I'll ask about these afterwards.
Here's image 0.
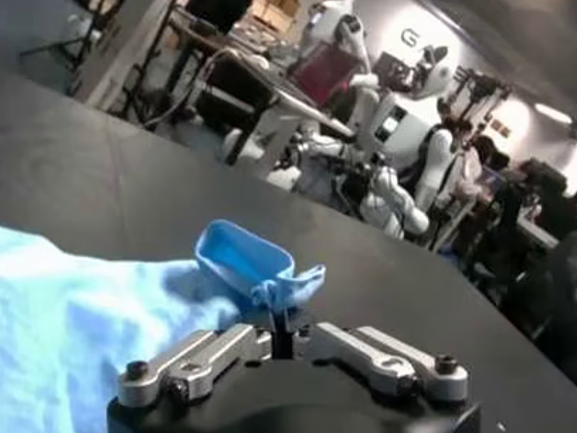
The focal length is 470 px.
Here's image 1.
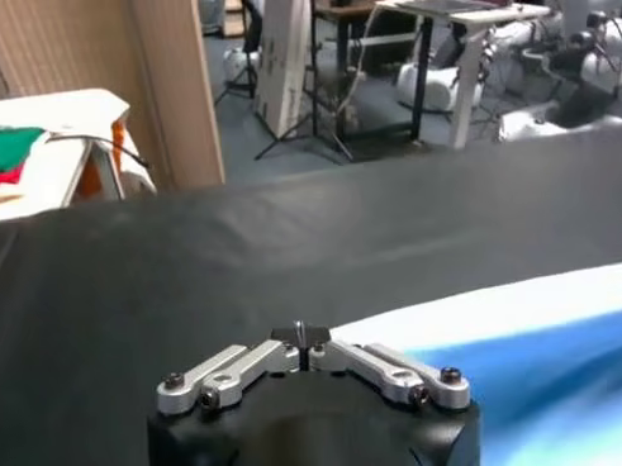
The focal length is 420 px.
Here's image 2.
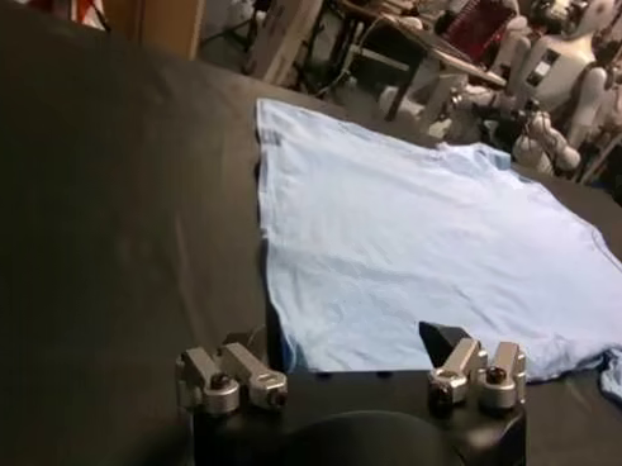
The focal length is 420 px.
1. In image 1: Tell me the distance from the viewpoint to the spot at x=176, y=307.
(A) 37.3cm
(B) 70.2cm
(A)
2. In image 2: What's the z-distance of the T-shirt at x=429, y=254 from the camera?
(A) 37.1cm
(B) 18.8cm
(A)
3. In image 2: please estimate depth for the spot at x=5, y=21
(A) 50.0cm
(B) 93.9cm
(A)
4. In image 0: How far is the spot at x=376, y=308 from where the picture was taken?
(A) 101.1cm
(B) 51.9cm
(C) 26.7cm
(B)
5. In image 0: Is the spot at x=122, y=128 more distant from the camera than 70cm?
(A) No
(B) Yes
(A)
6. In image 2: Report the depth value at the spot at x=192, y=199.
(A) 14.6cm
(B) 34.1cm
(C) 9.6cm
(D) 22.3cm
(B)
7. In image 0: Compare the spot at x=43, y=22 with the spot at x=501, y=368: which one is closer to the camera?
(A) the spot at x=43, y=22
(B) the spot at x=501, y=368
(B)
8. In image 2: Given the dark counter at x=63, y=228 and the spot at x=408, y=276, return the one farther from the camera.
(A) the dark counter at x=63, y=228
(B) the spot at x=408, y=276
(B)
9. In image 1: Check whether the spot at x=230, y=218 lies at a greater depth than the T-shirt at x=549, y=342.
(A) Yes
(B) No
(A)
